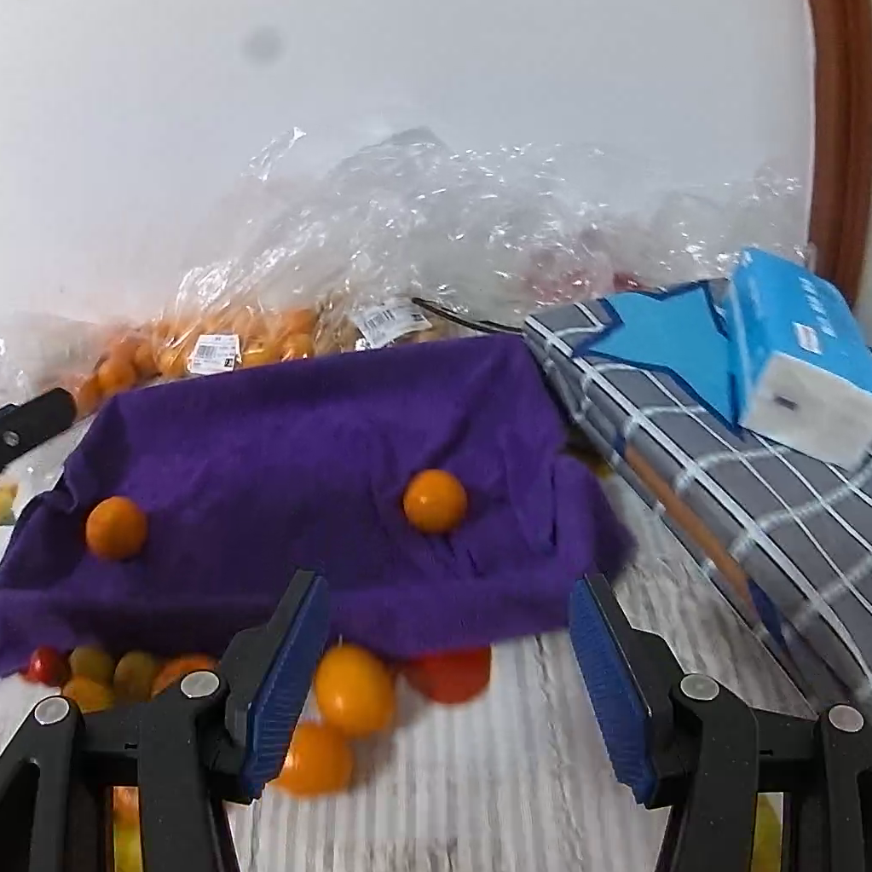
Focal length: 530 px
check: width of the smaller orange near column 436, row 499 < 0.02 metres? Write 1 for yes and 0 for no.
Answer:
0
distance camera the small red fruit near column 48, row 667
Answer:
around 0.200 metres
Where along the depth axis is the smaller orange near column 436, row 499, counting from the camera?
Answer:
around 0.254 metres
